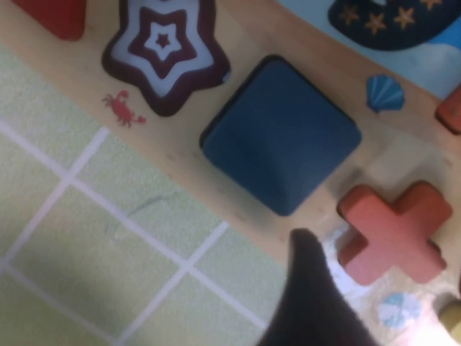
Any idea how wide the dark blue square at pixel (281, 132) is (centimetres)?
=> 3.8cm
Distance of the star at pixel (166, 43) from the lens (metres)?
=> 0.132m
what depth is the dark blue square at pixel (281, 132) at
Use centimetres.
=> 13.1cm
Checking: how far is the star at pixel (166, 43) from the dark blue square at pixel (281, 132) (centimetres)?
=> 4.4cm
